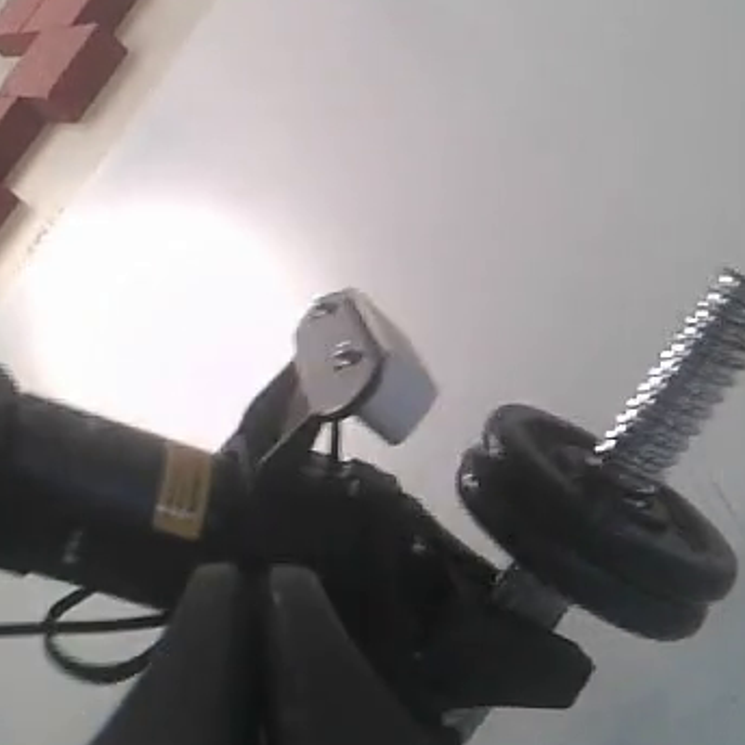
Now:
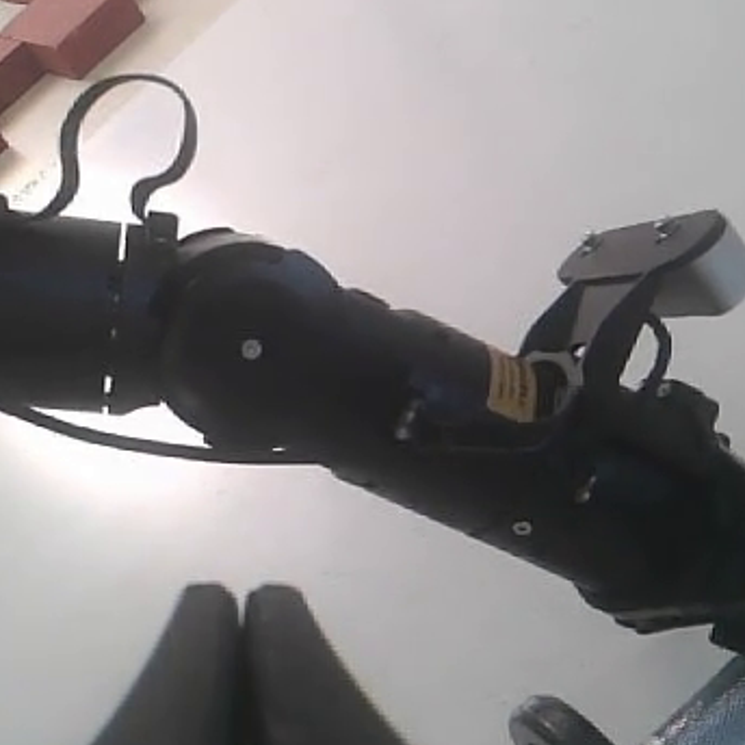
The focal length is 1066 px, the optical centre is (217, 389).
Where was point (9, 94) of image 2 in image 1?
[15, 149]
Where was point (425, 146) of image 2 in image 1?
[378, 133]
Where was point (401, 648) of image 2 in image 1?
hidden
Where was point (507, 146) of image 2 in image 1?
[452, 119]
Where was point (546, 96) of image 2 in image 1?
[485, 62]
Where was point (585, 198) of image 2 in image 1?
[527, 159]
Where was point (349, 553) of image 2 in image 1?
hidden
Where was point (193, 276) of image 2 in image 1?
moved
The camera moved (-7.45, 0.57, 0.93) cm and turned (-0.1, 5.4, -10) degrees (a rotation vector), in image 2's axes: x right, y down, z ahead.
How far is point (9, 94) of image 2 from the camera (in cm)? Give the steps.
Match in image 1: (15, 149)
Lens distortion: small
Without the rotation = (15, 149) rotated by (0.1, -5.4, 10) degrees = (-44, 101)
Shift in x = -44 − 9 = -53 px
Pixels from centre = -44 − 217 = -261 px
Depth = (focal length × move right − pixels from centre × move ahead) / shift = (1066 × (-7.45) − (-261) × 0.93) / (-53) = (-7941.7 − (-242.73)) / (-53) = -7698.97 / (-53) = 145.3 cm
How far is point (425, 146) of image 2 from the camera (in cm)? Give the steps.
Match in image 1: (378, 133)
Lens distortion: small
Without the rotation = (378, 133) rotated by (0.1, -5.4, 10) degrees = (318, 157)
Shift in x = 318 − 425 = -107 px
Pixels from centre = 318 − 217 = 101 px
Depth = (focal length × move right − pixels from centre × move ahead) / shift = (1066 × (-7.45) − 101 × 0.93) / (-107) = (-7941.7 − 93.93) / (-107) = -8035.63 / (-107) = 75.1 cm
